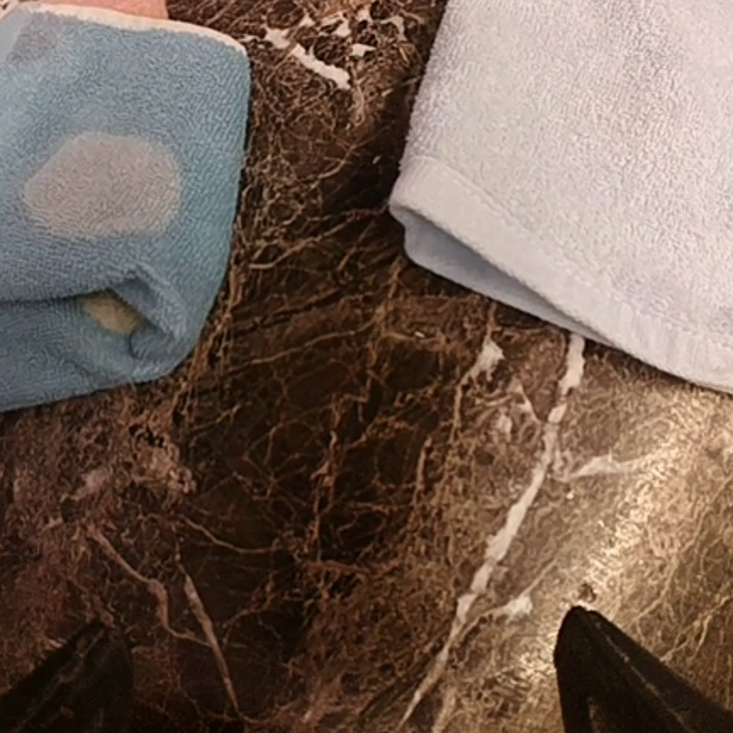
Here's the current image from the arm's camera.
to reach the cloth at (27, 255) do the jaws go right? nope
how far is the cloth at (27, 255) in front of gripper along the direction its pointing 0.071 m
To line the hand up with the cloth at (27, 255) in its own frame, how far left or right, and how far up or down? left: 0.082 m, up: 0.053 m
